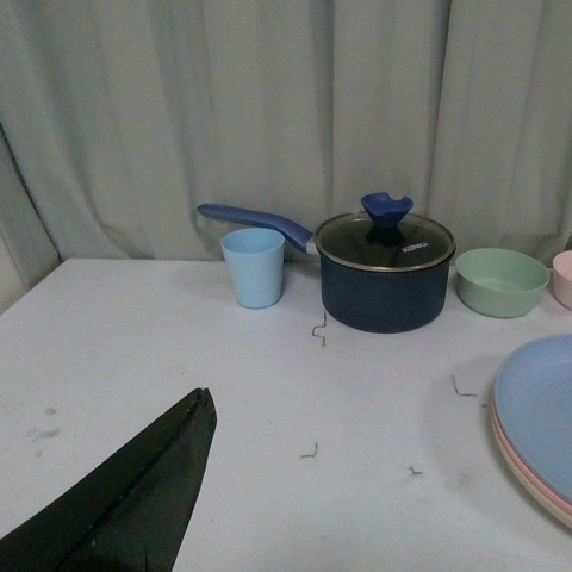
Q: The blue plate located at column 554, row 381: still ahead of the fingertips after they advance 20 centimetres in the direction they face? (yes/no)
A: yes
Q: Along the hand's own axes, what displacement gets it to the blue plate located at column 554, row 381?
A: In the gripper's own frame, the offset from the fingertips to the blue plate located at column 554, row 381 is 19.0 centimetres right, 24.2 centimetres down and 28.6 centimetres forward.
